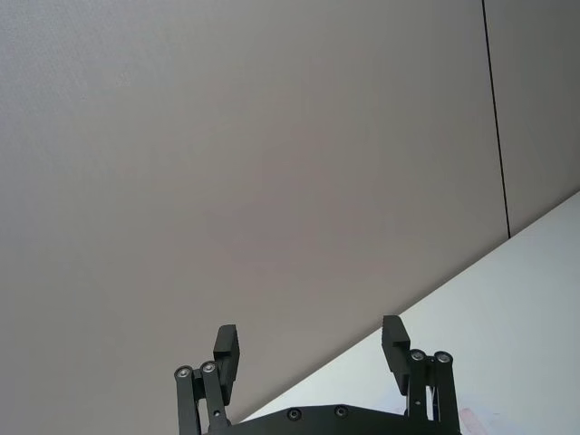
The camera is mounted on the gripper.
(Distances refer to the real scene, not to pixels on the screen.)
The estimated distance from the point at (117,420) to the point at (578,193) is 678 millimeters.
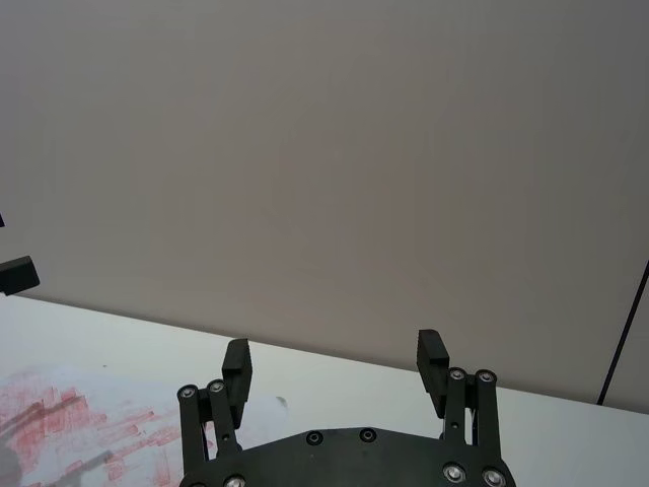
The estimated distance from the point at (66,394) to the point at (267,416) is 190 millimeters.
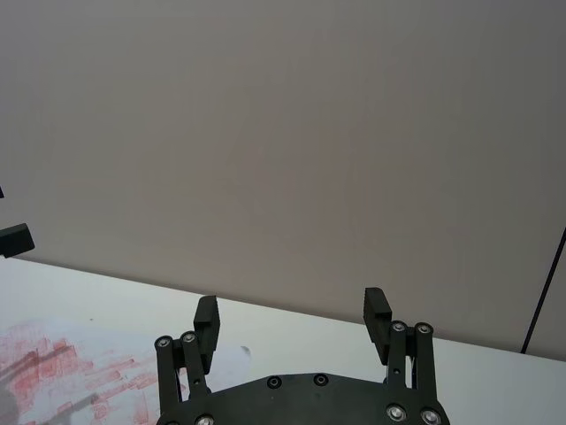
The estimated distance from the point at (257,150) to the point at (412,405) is 310 millimeters.
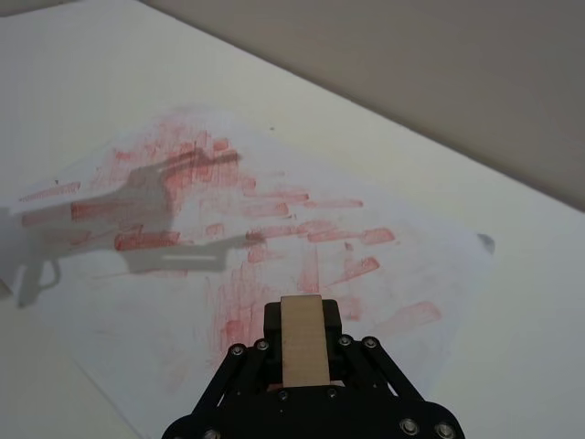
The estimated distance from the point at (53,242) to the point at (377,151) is 230 millimeters.
